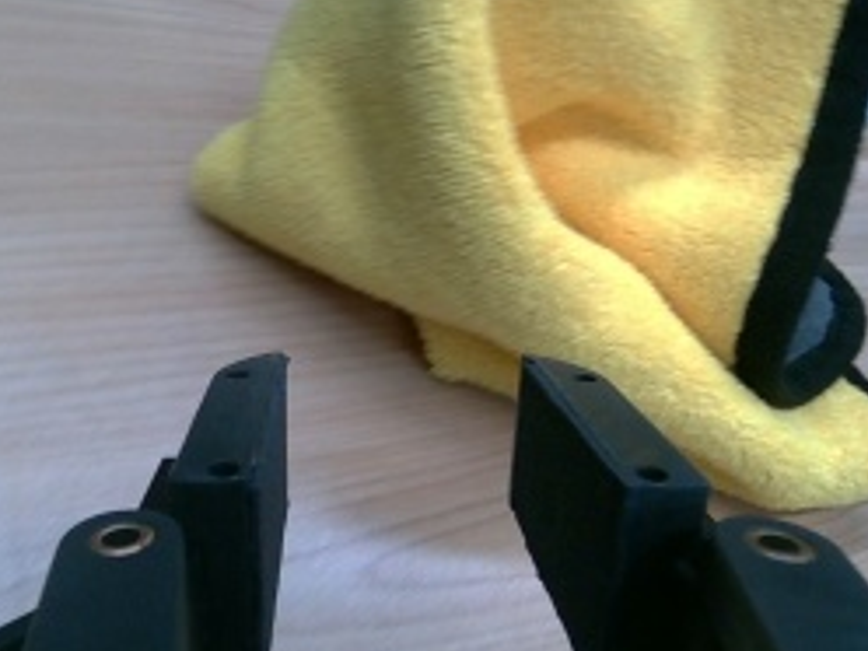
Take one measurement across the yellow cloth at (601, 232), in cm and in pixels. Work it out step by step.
Physical size ≈ 12.8 cm
Edges: (239, 232), (831, 232)
Size in pixels = 831 - 239 = 592 px
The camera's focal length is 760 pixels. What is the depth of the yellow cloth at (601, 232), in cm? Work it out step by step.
Distance = focal length × physical size / size in pixels = 760 × 12.8 / 592 = 16.4 cm
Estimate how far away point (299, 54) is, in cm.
16.8
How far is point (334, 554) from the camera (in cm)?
15.1
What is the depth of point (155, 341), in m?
0.17
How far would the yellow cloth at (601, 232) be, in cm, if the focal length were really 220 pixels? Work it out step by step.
Distance = focal length × physical size / size in pixels = 220 × 12.8 / 592 = 4.8 cm
